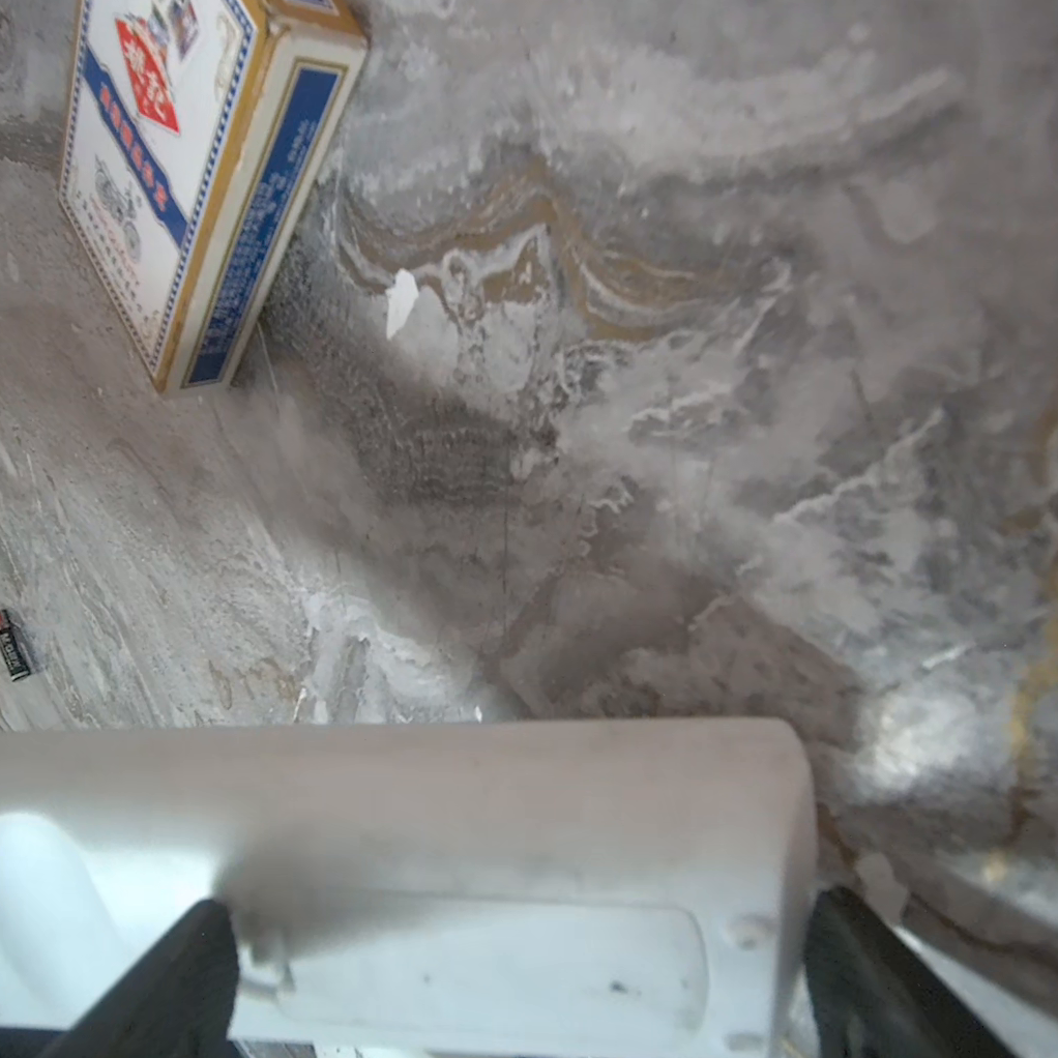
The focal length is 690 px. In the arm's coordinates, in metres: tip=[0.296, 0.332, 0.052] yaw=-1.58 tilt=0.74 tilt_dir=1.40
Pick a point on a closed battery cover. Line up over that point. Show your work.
Closed battery cover: pixel (478, 962)
Spot straight below the gripper: (505, 935)
Gap right in the picture ≈ 0.001 m
Gap up in the picture ≈ 0.001 m
Picture right, in the arm's axes = (cos(yaw), sin(yaw)) = (cos(-1.58), sin(-1.58)) = (-0.009, -1.000)
Picture up, in the arm's axes = (-sin(yaw), cos(yaw)) = (1.000, -0.009)
Move = gap right × picture right + gap up × picture up = 0.001 × (-0.009, -1.000) + 0.001 × (1.000, -0.009) = (0.001, -0.001) m
Goal = tip + move = (0.296, 0.332) + (0.001, -0.001) = (0.297, 0.331) m
Length of the move = √(0.001² + (-0.001)²) = 0.001 m
Lined up before moving (within 0.02 m)? 0.001 < 0.02, so yes
